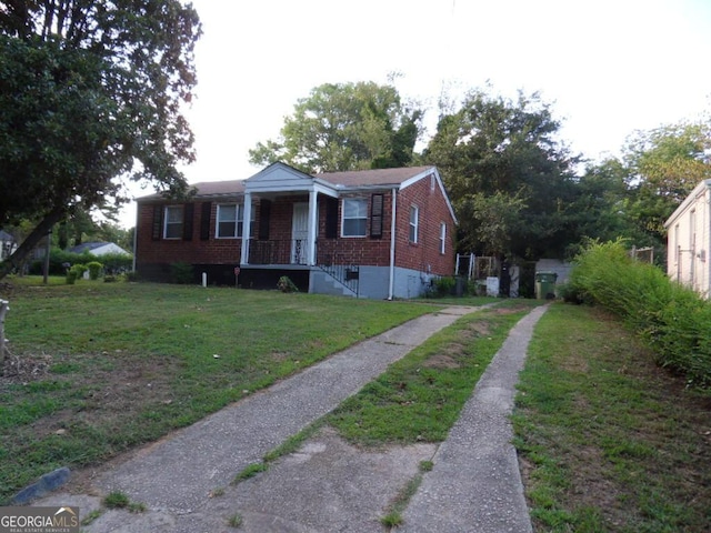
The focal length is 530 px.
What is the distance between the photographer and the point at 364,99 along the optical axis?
39.3 m

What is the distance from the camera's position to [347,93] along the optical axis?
131 feet

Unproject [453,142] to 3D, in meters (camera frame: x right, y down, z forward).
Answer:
(4.87, -6.14, 26.08)

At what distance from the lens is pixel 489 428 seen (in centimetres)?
447

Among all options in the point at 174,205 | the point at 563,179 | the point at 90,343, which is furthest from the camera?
the point at 563,179

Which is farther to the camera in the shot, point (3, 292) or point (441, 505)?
point (3, 292)

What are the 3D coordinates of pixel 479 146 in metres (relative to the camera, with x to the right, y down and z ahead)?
(5.99, -5.83, 25.44)

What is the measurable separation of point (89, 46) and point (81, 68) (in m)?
2.13

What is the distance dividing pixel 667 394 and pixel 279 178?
42.3ft

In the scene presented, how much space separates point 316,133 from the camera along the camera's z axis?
3966 centimetres

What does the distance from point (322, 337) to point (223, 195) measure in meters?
11.7

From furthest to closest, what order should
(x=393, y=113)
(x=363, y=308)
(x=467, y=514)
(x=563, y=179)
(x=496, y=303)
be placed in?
(x=393, y=113), (x=563, y=179), (x=496, y=303), (x=363, y=308), (x=467, y=514)

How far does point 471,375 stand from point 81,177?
10.8m

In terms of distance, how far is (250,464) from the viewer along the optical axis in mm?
3787

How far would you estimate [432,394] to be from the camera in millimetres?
5305

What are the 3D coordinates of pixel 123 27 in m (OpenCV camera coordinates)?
(-5.58, -5.77, 12.68)

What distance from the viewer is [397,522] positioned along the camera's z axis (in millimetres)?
2996

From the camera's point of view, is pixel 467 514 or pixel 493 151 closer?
pixel 467 514

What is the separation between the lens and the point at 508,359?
276 inches

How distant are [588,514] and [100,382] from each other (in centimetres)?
453

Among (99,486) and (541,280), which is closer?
(99,486)

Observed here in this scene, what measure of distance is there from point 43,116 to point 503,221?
17.1 meters

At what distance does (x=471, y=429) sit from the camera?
4.45m
